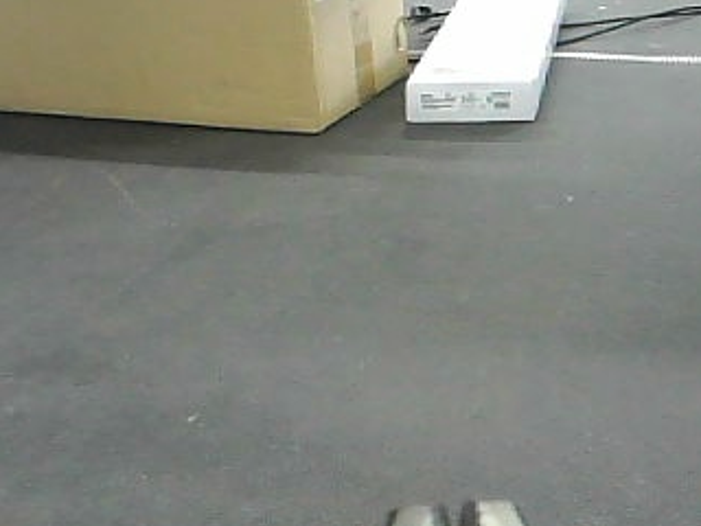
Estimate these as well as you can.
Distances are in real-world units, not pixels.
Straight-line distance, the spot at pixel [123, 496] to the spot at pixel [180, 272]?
Straight line: 298 millimeters.
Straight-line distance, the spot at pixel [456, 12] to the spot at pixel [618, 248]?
Straight line: 677 millimeters.
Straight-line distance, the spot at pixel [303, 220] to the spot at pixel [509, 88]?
Straight line: 318 millimeters.
